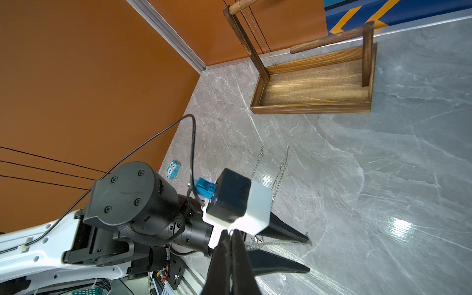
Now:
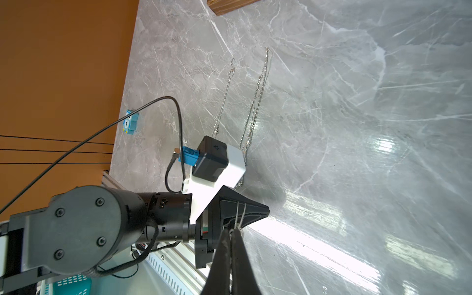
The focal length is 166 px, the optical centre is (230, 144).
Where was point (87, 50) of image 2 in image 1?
[154, 113]
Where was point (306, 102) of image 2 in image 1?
[313, 191]
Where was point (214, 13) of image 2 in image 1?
[252, 111]
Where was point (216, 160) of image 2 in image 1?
moved
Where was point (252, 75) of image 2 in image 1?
[276, 161]
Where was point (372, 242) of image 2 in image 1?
out of view
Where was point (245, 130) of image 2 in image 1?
hidden
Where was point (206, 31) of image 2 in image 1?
[245, 121]
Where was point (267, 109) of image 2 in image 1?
[285, 188]
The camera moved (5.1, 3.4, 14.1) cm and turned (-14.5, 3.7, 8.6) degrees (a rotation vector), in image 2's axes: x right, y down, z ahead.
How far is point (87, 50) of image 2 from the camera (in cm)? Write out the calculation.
Match in image 1: (154, 113)
Lens distortion: small, but non-square pixels can throw off triangulation
Depth by eye ≈ 55.8 cm
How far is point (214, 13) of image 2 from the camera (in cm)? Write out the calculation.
Match in image 1: (252, 111)
Lens distortion: small, but non-square pixels can throw off triangulation
Depth by eye ≈ 39.0 cm
